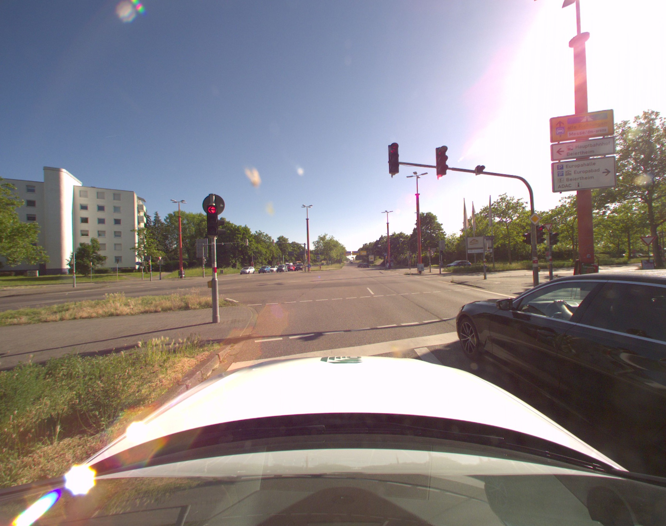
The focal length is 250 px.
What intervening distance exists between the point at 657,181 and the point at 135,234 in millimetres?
83069

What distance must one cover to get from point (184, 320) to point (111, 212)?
6732 centimetres

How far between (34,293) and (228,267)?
46.1m

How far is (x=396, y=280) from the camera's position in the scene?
20.3 meters

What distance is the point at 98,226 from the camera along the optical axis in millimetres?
53867

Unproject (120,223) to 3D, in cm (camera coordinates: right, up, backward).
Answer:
(-4865, 848, -5577)

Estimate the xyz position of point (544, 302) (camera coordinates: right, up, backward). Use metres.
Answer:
(2.46, -0.49, -2.96)

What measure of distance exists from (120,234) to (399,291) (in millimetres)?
67350

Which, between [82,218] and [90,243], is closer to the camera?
[90,243]

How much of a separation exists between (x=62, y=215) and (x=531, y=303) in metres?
72.3

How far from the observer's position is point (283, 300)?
36.1 ft

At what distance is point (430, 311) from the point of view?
7814mm

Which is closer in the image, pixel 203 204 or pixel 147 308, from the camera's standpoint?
pixel 203 204

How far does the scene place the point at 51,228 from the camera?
155 ft

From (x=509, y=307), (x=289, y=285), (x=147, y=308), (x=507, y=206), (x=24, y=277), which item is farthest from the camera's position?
(x=24, y=277)

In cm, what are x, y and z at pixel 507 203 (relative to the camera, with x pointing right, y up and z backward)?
(2410, 815, -3536)

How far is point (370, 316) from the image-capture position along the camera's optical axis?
7229 millimetres

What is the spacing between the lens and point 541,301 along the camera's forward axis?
9.75ft

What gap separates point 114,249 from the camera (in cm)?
5517

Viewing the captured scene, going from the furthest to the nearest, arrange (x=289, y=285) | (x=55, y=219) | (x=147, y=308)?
(x=55, y=219), (x=289, y=285), (x=147, y=308)

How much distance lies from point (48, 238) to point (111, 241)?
30.3ft

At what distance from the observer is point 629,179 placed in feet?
71.7

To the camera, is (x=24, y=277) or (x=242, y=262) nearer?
(x=24, y=277)
